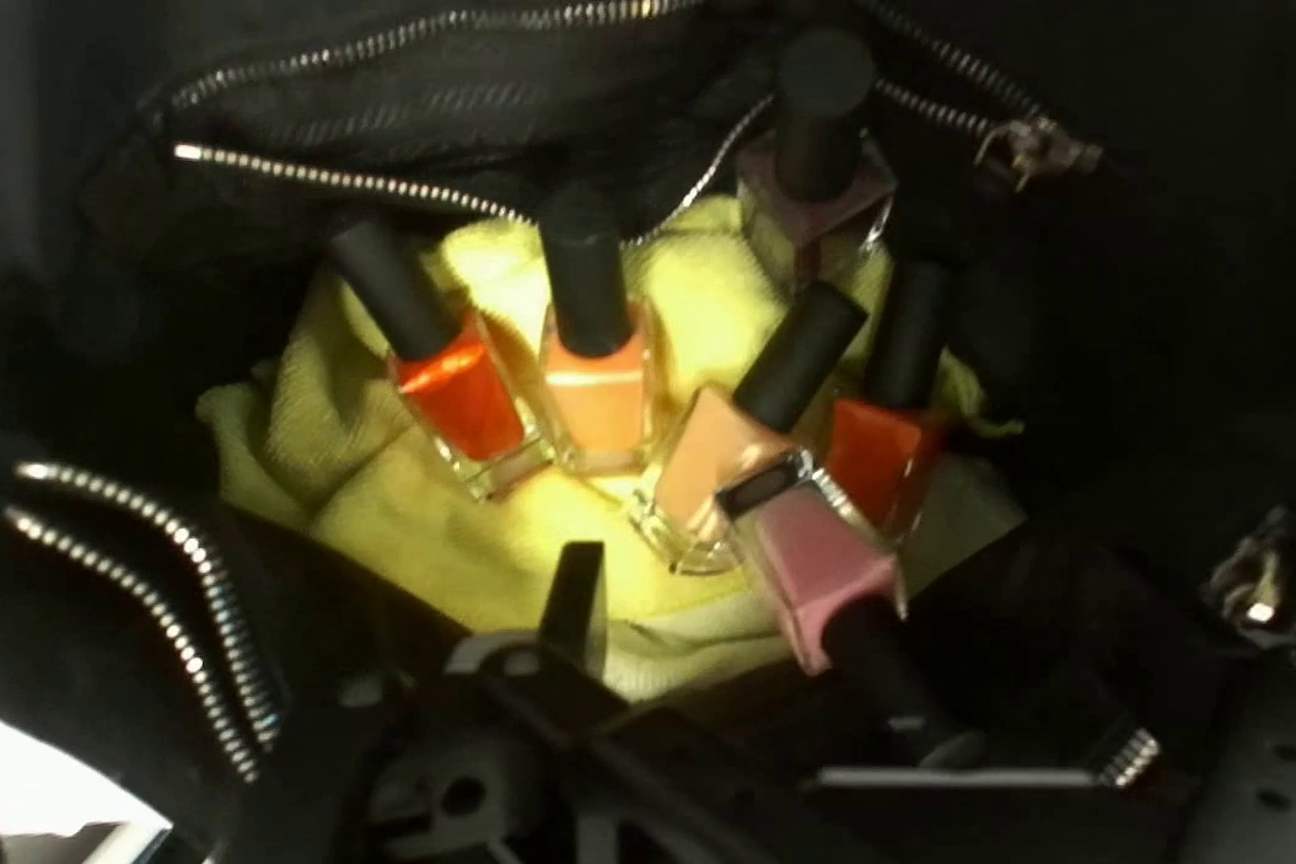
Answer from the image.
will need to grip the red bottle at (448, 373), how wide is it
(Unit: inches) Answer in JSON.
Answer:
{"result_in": 1.0}
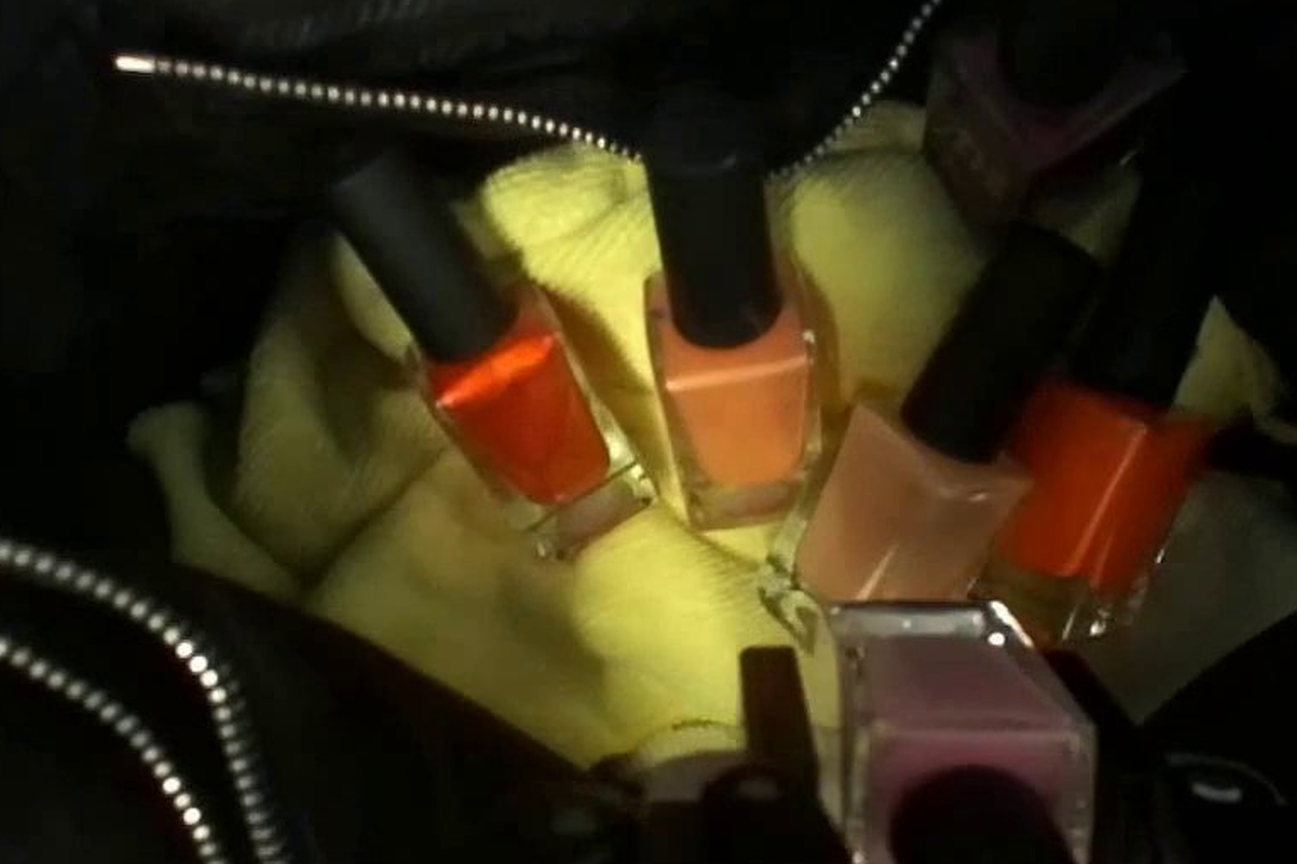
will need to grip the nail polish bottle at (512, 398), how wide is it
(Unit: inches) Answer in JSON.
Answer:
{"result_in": 1.0}
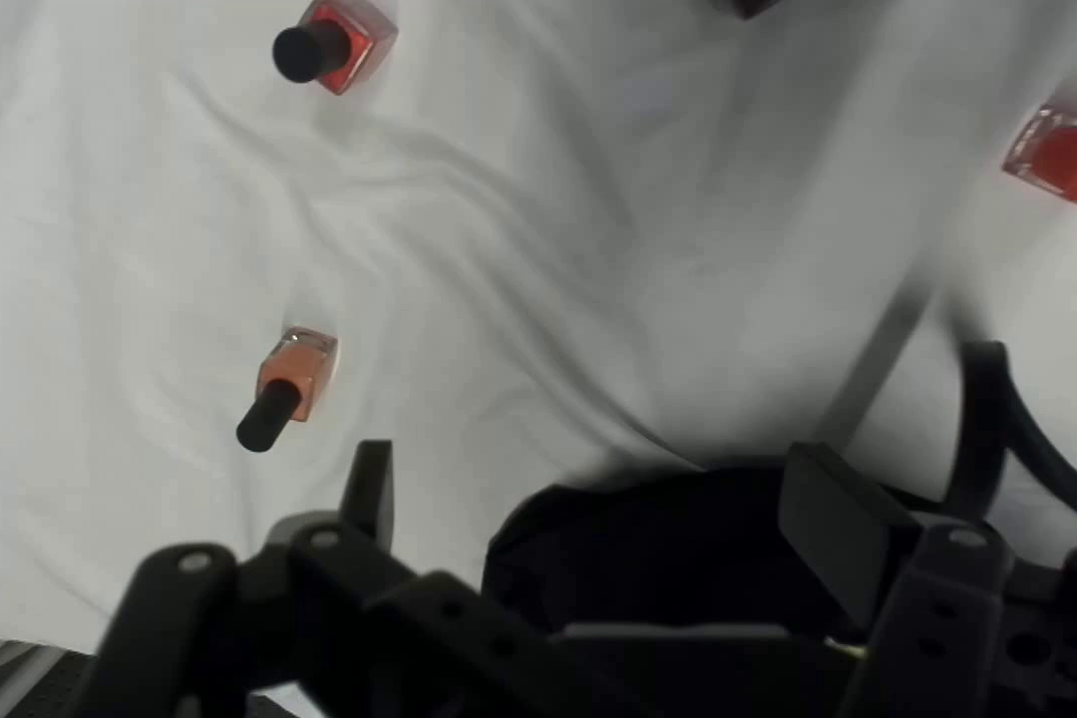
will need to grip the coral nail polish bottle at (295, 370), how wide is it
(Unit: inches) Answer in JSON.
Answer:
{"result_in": 1.1}
